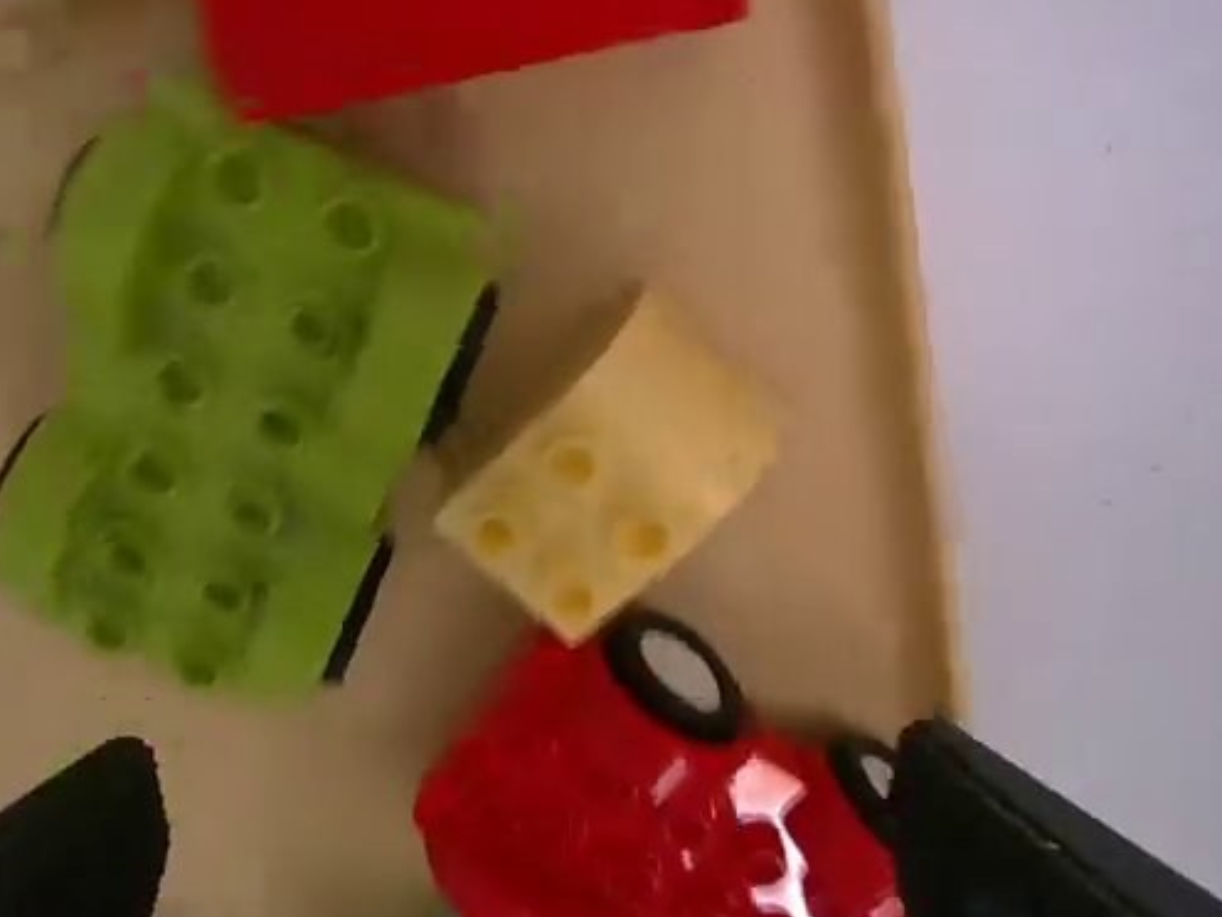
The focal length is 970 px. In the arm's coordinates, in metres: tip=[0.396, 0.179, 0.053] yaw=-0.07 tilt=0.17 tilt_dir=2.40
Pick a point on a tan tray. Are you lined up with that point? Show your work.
Tan tray: at (907, 326)
Spot straight below the gripper: (574, 537)
Error right in the picture ≈ 0.050 m
Error up in the picture ≈ 0.030 m
Picture right, in the arm's axes = (cos(yaw), sin(yaw)) = (cos(-0.07), sin(-0.07)) = (0.998, -0.070)
Picture up, in the arm's axes = (-sin(yaw), cos(yaw)) = (0.070, 0.998)
Move = error right × picture right + error up × picture up = 0.050 × (0.998, -0.070) + 0.030 × (0.070, 0.998) = (0.052, 0.026) m
Goal = tip + move = (0.396, 0.179) + (0.052, 0.026) = (0.448, 0.205) m
Distance to move = √(0.052² + 0.026²) = 0.058 m
Lined up (within 0.02 m)? 0.058 ≥ 0.02, so no
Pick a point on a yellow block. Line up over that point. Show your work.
Yellow block: at (612, 469)
Spot straight below the gripper: (574, 537)
Error right in the picture ≈ 0.005 m
Error up in the picture ≈ 0.011 m
Picture right, in the arm's axes = (cos(yaw), sin(yaw)) = (cos(-0.07), sin(-0.07)) = (0.998, -0.070)
Picture up, in the arm's axes = (-sin(yaw), cos(yaw)) = (0.070, 0.998)
Move = error right × picture right + error up × picture up = 0.005 × (0.998, -0.070) + 0.011 × (0.070, 0.998) = (0.006, 0.011) m
Goal = tip + move = (0.396, 0.179) + (0.006, 0.011) = (0.402, 0.190) m
Distance to move = √(0.006² + 0.011²) = 0.013 m
Lined up already (within 0.02 m)? 0.013 < 0.02, so yes
